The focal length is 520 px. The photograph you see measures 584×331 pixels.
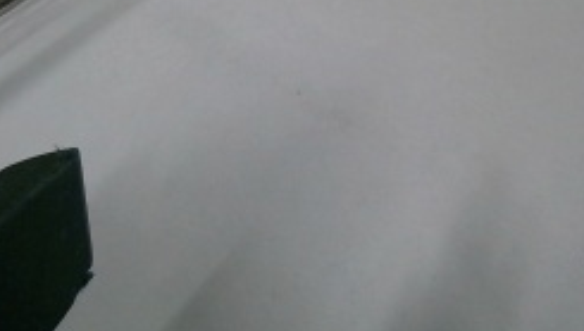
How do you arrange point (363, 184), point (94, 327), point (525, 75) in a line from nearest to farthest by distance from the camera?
1. point (94, 327)
2. point (363, 184)
3. point (525, 75)

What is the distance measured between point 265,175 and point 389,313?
0.048 meters

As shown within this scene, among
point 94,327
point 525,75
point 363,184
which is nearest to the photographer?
point 94,327

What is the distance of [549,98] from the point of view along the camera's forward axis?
16.3 cm

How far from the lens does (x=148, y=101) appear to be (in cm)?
15.5

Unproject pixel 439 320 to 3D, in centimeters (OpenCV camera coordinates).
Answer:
(3.5, 3.6, 12.4)

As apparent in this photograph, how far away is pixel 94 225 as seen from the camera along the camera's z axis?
0.133m

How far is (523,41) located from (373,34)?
52 mm

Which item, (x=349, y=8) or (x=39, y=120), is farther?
(x=349, y=8)

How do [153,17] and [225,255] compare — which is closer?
[225,255]

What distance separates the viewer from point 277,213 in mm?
137

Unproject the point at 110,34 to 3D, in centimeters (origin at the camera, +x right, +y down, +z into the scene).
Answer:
(-6.0, -4.3, 16.8)

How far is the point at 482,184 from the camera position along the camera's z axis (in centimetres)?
14.5

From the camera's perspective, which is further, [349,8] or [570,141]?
[349,8]

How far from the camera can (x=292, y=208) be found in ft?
0.453

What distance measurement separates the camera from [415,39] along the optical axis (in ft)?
0.570

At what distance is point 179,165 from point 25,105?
5.2cm

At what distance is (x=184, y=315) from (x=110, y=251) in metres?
0.025

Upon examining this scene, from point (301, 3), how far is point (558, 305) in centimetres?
12.3

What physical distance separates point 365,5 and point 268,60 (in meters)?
0.044

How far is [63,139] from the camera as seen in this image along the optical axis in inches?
5.75

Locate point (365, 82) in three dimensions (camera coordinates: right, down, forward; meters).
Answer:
(0.023, -0.027, 0.163)

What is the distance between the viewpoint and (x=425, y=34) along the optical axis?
0.176 m
